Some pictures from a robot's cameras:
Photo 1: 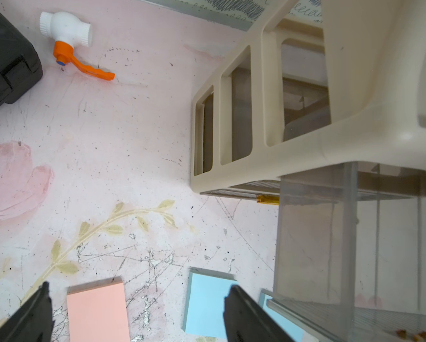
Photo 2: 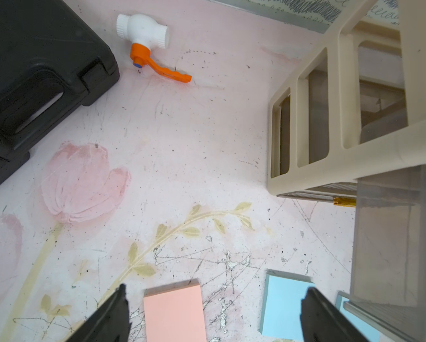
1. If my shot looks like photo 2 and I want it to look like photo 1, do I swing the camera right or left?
right
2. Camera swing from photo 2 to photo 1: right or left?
right
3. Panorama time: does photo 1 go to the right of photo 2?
yes
